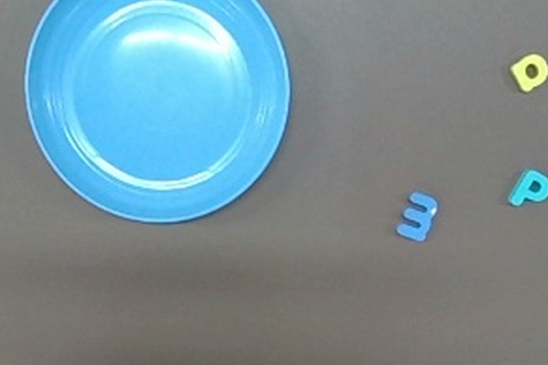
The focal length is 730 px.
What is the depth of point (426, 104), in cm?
57.3
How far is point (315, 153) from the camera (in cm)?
58.1
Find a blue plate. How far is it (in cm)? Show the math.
Pixel: (157, 72)
Edge pixels: (27, 87), (289, 87)
Apparent size = 289 - 27 = 262 px
Physical size ≈ 19.7 cm
Depth = focal length · physical size / apparent size = 730 · 19.7 / 262 = 54.9 cm
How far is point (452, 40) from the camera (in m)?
0.562
